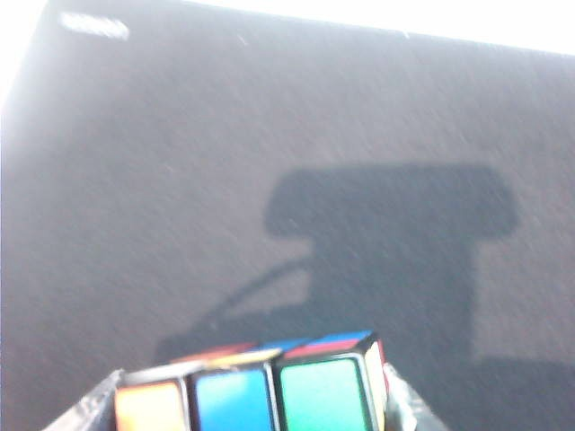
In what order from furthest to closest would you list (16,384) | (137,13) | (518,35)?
(137,13)
(16,384)
(518,35)

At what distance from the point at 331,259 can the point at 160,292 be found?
0.227 ft

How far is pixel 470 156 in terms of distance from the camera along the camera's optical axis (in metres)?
0.141

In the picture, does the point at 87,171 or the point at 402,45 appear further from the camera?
the point at 87,171

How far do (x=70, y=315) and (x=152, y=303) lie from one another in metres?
0.038

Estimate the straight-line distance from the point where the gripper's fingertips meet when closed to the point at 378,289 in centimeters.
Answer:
6.0

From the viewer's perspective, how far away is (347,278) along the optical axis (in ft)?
0.472

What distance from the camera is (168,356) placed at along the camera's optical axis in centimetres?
15.5

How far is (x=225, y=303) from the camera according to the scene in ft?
0.503

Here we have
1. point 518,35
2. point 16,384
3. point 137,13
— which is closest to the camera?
point 518,35

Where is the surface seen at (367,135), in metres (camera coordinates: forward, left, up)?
(0.152, -0.028, 0.029)

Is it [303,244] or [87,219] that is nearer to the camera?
[303,244]

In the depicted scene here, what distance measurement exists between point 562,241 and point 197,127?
0.139 meters

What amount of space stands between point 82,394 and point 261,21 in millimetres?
151

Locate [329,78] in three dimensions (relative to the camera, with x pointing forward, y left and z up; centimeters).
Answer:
(16.0, -1.4, 5.3)

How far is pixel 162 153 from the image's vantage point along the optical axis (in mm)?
173

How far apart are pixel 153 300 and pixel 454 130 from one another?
129 mm

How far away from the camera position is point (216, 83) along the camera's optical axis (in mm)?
172

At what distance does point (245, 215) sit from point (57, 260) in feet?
0.283

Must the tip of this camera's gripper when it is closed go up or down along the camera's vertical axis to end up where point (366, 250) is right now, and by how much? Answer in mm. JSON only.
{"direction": "up", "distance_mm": 24}

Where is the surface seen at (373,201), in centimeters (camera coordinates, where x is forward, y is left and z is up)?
(14.7, -2.9, 0.5)

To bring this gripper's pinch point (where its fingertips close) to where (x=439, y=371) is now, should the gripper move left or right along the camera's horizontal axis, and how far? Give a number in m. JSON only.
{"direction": "right", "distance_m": 0.056}

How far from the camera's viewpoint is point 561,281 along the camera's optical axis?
0.417 feet

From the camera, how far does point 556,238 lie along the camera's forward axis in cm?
13.0

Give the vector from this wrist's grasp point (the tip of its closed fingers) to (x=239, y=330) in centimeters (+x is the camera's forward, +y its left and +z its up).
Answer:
(5.5, 1.1, -0.6)

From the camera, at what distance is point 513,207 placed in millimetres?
135

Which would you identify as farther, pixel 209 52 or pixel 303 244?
pixel 209 52
